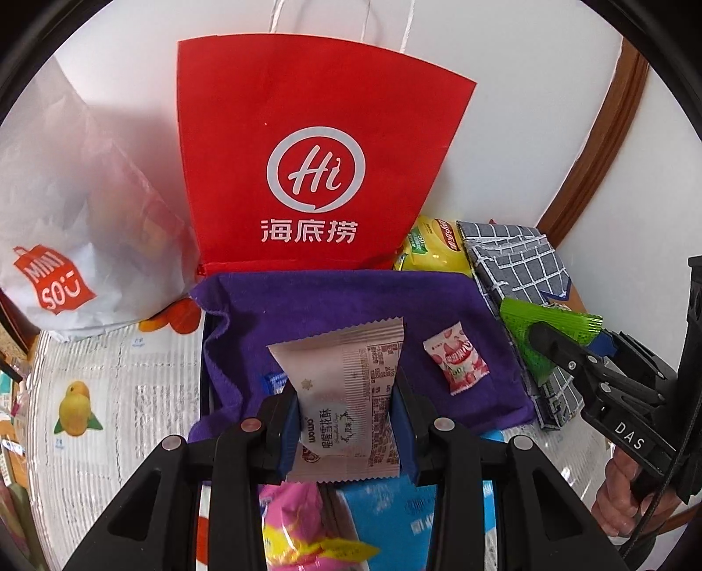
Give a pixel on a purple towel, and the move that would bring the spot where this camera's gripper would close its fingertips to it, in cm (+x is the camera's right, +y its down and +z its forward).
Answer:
(329, 302), offset (-1.9, -3.7, 17.8)

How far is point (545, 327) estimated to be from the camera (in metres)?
0.132

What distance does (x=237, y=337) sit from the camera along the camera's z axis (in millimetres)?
258

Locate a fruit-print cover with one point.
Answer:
(109, 395)

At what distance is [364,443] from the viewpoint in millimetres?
100

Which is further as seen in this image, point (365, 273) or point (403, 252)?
point (403, 252)

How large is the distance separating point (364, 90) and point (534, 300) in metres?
0.398

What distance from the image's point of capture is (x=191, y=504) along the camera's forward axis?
0.049 meters

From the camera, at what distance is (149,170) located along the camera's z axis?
0.221m

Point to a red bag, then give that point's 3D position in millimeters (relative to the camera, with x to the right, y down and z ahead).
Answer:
(316, 175), at (-25, -108, 206)

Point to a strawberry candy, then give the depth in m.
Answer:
(456, 356), 0.282 m

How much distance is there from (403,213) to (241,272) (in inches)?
7.11

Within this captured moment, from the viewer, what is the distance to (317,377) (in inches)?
3.75

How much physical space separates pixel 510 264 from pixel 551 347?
315mm

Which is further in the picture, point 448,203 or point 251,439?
point 448,203

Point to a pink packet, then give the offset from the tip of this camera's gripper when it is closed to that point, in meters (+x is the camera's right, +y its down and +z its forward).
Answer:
[298, 527], offset (-0.027, 0.094, -0.015)

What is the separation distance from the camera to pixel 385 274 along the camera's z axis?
0.317m

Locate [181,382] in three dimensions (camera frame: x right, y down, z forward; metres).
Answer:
(-0.161, 0.076, 0.221)

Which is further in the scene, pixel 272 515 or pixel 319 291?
pixel 319 291

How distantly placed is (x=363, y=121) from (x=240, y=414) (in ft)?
0.864

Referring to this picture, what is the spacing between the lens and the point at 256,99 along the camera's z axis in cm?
13.9

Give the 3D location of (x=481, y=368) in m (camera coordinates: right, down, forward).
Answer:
(0.160, 0.074, 0.284)

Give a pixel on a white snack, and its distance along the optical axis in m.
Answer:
(346, 395), 0.096 m
